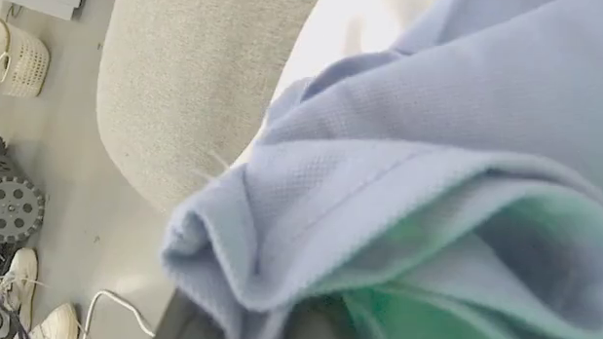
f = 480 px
Give me the range from the camera to point (202, 37). Give it in meters. Roughly is fine. Tell me briefly. 0.32 m.
Estimate the camera's range to point (169, 99). Give it in meters. Roughly is fine. Tell me briefly. The camera is 0.34 m from point (169, 99).
Going by depth from the camera, is point (266, 77) the nearer one relative to point (158, 158)? Write 1 for yes and 0 for no. 1
From the camera, how far is point (187, 66)? Give it in meters. Roughly is fine. Tell me briefly. Looks like 0.33 m.
For this image, is the camera closer to point (275, 83) or not, when compared with point (175, 44)? Write 1 for yes and 0 for no. 1
